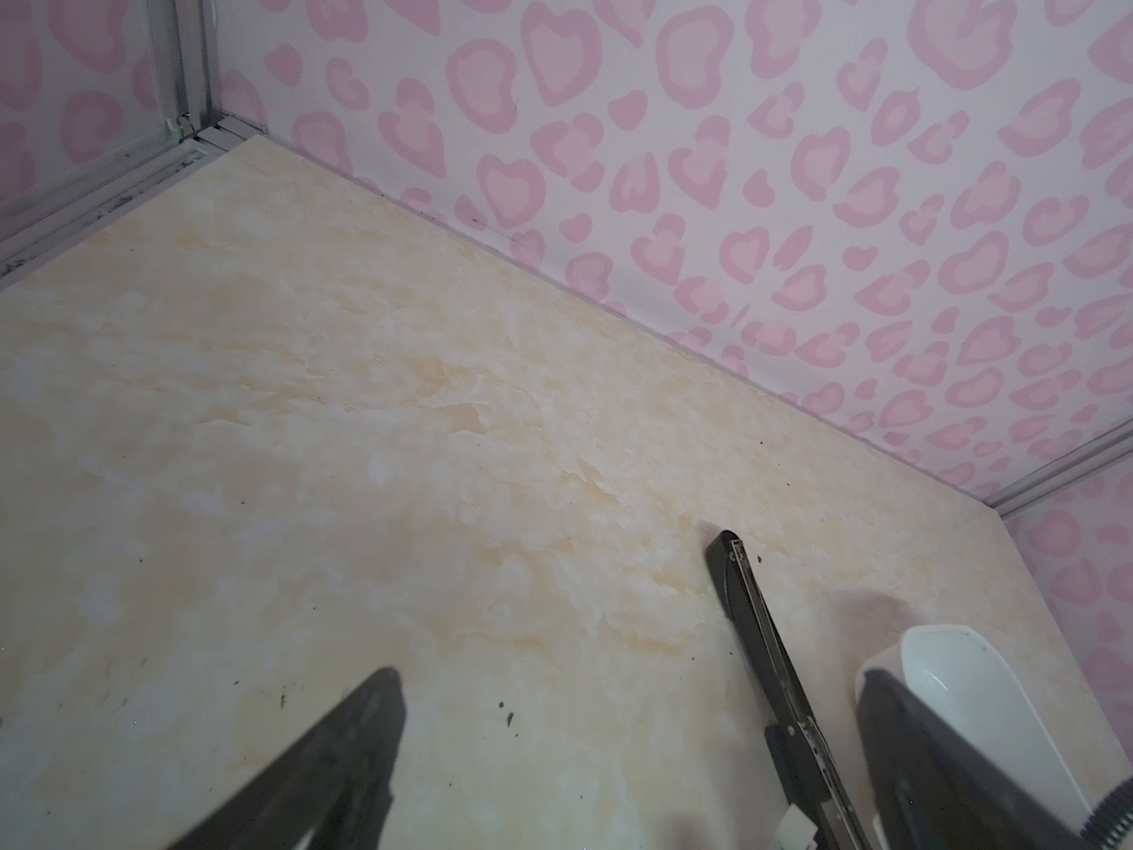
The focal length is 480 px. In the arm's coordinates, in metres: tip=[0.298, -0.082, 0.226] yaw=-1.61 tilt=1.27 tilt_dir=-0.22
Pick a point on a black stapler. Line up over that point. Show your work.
Black stapler: at (756, 634)
Spot straight below the gripper: (405, 824)
Offset right in the image: about 0.225 m
Offset up in the image: about 0.114 m
Image right, in the arm's axes = (cos(yaw), sin(yaw)) = (cos(-1.61), sin(-1.61)) = (-0.039, -0.999)
Image up, in the arm's axes = (-sin(yaw), cos(yaw)) = (0.999, -0.039)
Move = offset right * image right + offset up * image up = 0.225 * (-0.039, -0.999) + 0.114 * (0.999, -0.039) = (0.105, -0.229) m
New position = tip + move = (0.298, -0.082) + (0.105, -0.229) = (0.403, -0.311) m
Distance to move = sqrt(0.105^2 + (-0.229)^2) = 0.252 m
Lined up already (within 0.02 m)? 0.252 >= 0.02, so no
